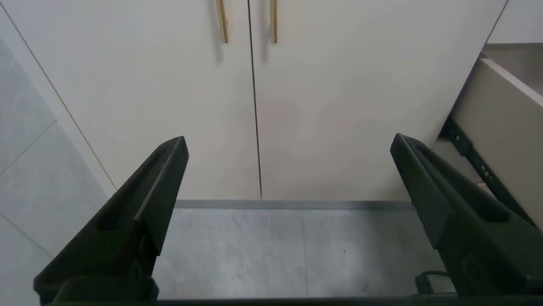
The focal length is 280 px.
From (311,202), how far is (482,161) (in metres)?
0.483

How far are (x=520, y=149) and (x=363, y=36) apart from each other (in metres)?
0.311

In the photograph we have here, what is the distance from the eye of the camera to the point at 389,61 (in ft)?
1.667

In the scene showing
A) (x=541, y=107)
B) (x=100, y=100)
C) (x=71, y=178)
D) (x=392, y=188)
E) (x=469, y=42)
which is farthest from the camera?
(x=392, y=188)

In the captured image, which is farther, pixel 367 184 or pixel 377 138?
pixel 367 184

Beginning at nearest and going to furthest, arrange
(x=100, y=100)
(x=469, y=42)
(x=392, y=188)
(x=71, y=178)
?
(x=469, y=42)
(x=100, y=100)
(x=71, y=178)
(x=392, y=188)

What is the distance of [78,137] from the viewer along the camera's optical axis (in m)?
0.631

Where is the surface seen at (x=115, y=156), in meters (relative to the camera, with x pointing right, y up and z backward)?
(-0.381, -0.002, -0.678)

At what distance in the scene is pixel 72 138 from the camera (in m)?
0.632

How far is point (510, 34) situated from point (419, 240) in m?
0.577

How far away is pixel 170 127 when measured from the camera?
617 mm

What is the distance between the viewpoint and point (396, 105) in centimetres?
57.4

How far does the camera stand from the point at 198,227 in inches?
34.47

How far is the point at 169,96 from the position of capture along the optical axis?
561mm

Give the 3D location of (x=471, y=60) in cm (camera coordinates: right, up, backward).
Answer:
(36.9, 17.5, -50.5)

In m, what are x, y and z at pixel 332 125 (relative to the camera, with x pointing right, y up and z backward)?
(0.136, 0.067, -0.612)

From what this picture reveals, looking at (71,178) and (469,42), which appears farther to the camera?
(71,178)

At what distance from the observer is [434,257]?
778 millimetres

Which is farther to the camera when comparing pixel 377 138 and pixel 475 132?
pixel 377 138

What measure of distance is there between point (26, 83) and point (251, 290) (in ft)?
2.207

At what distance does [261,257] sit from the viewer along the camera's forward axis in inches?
31.37

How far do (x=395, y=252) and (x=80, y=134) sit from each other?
877 millimetres

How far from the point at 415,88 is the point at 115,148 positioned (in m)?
0.675
